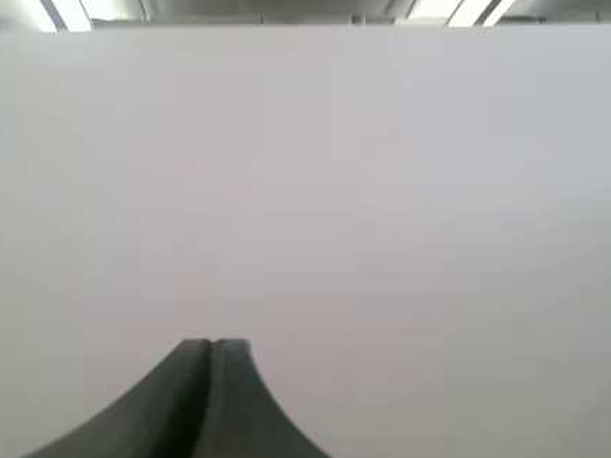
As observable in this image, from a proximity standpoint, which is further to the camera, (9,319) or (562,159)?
(562,159)

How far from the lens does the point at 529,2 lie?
277.9cm

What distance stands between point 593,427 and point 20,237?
62.1 cm

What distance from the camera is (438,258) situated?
0.59 meters

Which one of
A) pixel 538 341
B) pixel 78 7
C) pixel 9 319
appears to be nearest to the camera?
pixel 9 319

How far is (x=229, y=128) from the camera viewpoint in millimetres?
589

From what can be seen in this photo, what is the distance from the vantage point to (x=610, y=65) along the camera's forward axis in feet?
2.15

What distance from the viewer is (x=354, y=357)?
22.27 inches

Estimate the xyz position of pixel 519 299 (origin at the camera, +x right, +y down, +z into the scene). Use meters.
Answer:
(0.227, 0.075, 0.597)

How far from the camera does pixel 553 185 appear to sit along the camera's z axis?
0.62 m

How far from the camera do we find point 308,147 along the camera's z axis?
59.7cm

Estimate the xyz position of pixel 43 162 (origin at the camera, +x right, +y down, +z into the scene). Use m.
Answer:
(-0.275, -0.070, 0.558)

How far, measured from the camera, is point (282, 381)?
553 mm

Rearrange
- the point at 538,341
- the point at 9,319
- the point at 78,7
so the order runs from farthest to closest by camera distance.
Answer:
1. the point at 78,7
2. the point at 538,341
3. the point at 9,319

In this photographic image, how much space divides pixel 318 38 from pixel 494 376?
413 millimetres

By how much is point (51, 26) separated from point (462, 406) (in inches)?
102.30

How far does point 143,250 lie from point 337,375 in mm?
236

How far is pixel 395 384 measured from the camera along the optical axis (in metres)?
0.57

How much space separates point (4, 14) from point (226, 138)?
2.74 m

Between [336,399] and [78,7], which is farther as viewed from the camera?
[78,7]

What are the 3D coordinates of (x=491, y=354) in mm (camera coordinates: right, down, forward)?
(193, 131, 583)

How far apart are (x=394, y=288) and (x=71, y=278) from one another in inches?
13.10
